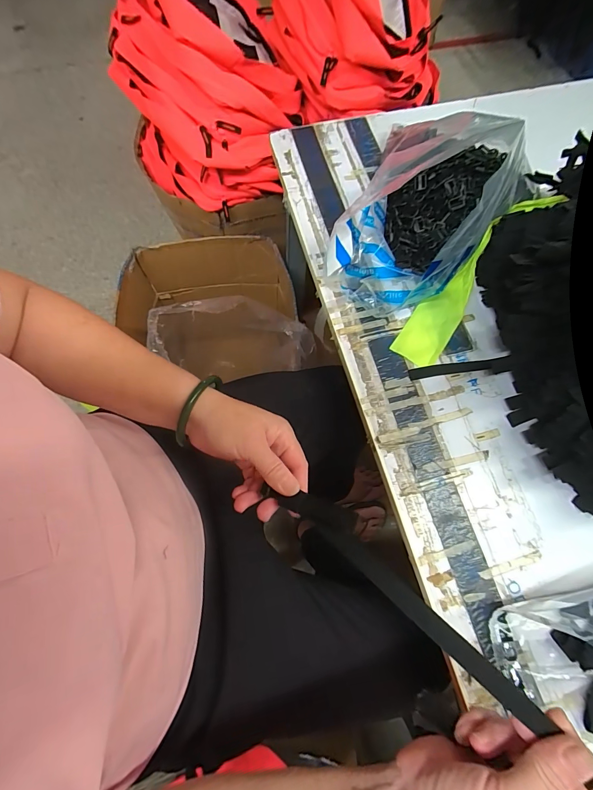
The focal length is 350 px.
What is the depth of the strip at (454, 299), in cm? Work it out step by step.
Edge pixels: (552, 195), (415, 367)
True span ≈ 28.9 cm
Span in the image = √((552 − 415)² + (367 − 195)²) = 220 px
Distance from the camera = focal length × true span / span in the image = 350 × 28.9 / 220 = 46.0 cm
